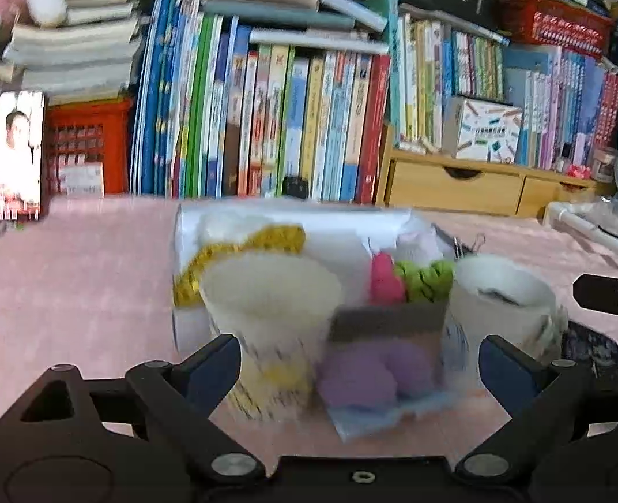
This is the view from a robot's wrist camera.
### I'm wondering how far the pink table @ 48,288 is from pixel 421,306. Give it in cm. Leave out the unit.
32.7

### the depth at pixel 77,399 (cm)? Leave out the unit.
7.8

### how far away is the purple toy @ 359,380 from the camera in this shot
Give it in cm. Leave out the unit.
23.6

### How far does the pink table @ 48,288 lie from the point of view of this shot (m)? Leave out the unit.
0.342

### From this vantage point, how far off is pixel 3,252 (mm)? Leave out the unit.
384

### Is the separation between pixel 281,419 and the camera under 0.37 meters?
yep

